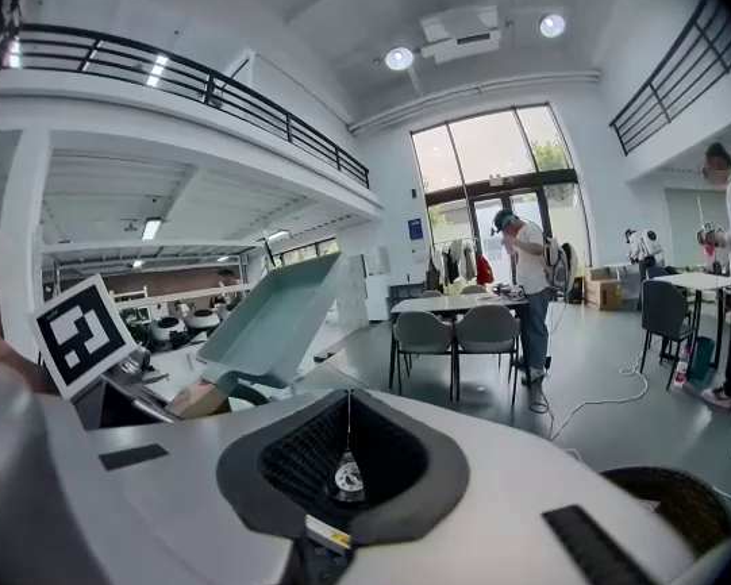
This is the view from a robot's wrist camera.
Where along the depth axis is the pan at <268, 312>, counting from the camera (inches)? 12.7 in
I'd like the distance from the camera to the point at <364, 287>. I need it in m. 4.830 m
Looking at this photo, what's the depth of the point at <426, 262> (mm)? 4526 mm
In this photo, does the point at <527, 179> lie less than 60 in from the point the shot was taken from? no
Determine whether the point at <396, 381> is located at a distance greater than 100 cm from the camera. yes
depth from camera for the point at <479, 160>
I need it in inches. 151.9 in
